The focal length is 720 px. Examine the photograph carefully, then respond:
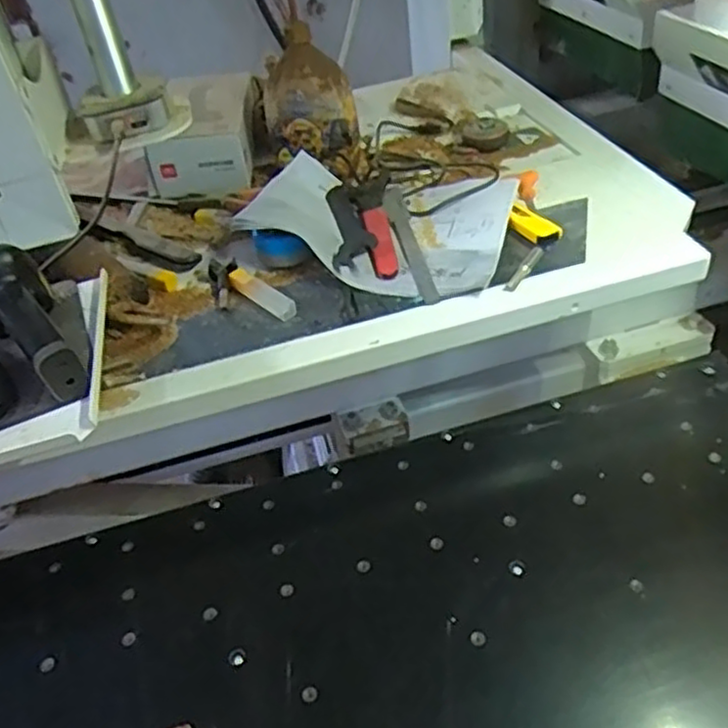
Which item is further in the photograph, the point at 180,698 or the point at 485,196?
the point at 485,196

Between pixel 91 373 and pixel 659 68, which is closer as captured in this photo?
pixel 91 373

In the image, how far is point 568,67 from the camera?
1540 mm

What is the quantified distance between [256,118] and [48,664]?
27.95 inches

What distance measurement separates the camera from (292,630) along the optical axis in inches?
24.51

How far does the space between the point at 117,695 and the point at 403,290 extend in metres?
0.450

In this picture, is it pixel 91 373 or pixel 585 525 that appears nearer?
pixel 91 373

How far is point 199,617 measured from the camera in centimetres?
63.9

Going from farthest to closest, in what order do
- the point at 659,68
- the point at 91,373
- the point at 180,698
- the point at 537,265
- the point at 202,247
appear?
the point at 659,68
the point at 202,247
the point at 537,265
the point at 180,698
the point at 91,373

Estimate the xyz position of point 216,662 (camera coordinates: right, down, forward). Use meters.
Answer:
(-0.123, 0.249, 0.603)

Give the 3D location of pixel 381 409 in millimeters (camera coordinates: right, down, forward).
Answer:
(26, 69, 1100)

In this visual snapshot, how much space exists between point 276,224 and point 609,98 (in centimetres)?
93.6

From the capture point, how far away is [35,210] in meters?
0.651

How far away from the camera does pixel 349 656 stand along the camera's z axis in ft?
1.958

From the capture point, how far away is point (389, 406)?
3.603 ft

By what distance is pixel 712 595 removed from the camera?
60.2 cm

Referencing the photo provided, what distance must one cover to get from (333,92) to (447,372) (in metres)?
0.470

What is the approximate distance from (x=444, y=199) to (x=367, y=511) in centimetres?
39.1

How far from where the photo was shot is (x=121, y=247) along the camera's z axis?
86.6 cm

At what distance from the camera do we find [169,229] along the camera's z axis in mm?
936

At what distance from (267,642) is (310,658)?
42 mm

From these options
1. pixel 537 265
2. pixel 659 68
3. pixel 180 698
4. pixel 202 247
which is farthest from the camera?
pixel 659 68

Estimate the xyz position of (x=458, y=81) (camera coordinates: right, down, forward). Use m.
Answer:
(0.152, -0.455, 1.142)
